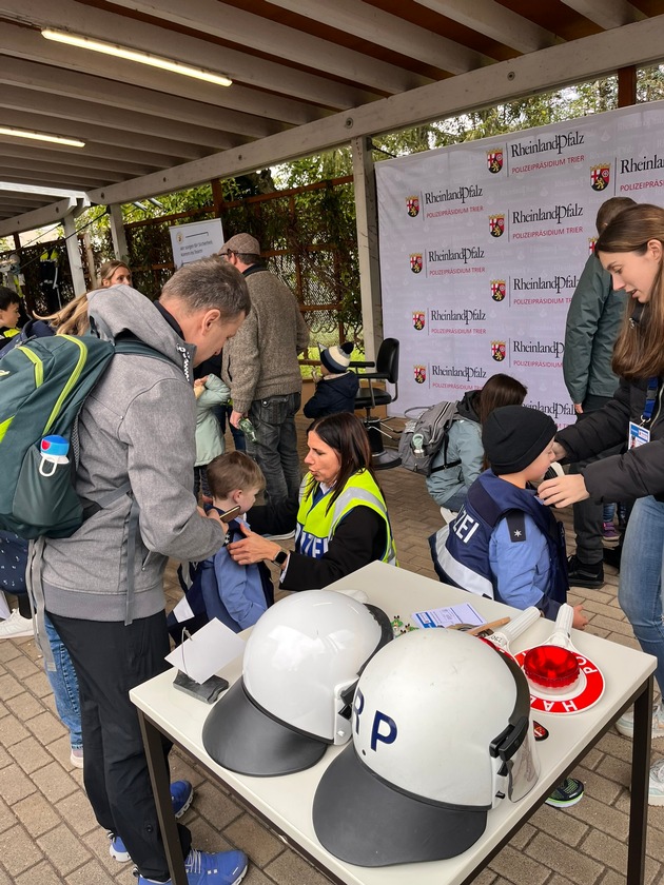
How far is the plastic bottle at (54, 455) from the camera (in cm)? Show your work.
Opposite edges: (52, 434), (52, 475)
Actual span ~ 8.4 cm
Apparent span = 475 - 434 = 41 px
Focal length ~ 660 px
Depth = focal length * actual span / apparent span = 660 * 8.4 / 41 = 135.2 cm
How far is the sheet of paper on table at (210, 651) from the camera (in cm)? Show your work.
Opposite edges: (182, 673), (233, 632)
Actual span ~ 14.3 cm
Apparent span = sqrt((233 - 182)**2 + (673 - 632)**2) = 65 px
Depth = focal length * actual span / apparent span = 660 * 14.3 / 65 = 145.2 cm
